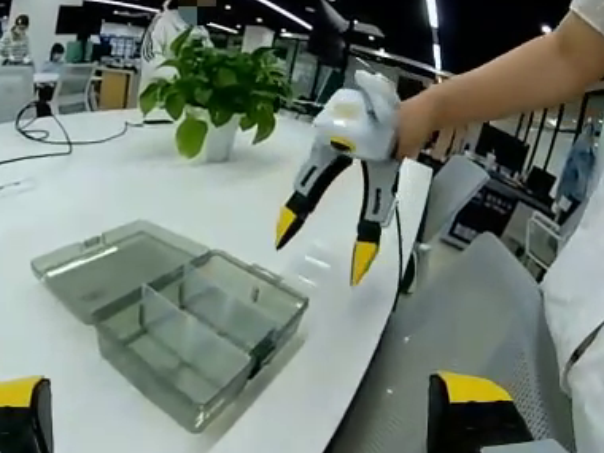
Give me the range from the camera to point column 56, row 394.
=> 178 millimetres
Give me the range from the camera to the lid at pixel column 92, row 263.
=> 294 millimetres
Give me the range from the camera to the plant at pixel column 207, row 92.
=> 672 millimetres
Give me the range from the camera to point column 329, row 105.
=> 300 millimetres
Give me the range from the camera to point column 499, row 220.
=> 2603 millimetres
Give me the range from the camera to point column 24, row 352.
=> 194 millimetres
